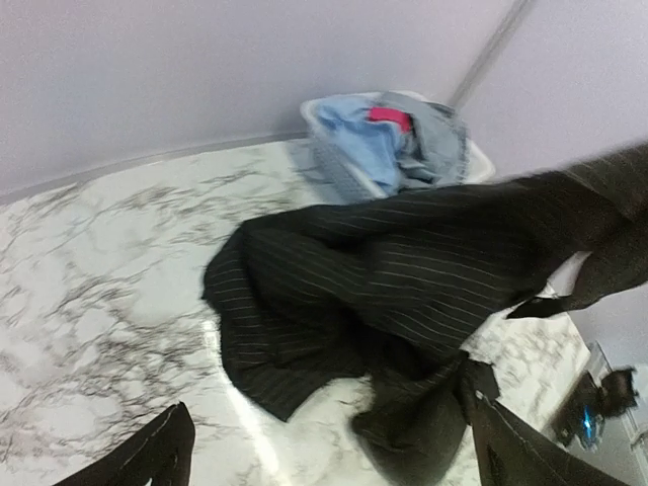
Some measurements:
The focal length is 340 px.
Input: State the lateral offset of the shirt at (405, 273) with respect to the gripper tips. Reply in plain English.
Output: The left-right offset of the shirt at (405, 273) with respect to the end effector is 6.7 cm to the right.
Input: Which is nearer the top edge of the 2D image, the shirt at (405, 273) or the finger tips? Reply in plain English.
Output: The shirt at (405, 273) is nearer the top of the 2D image than the finger tips.
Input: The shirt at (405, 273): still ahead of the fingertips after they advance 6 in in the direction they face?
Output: yes
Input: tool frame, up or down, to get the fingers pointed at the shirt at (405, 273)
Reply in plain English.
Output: For pointing at the shirt at (405, 273), the required vertical shift in the gripper frame is down.
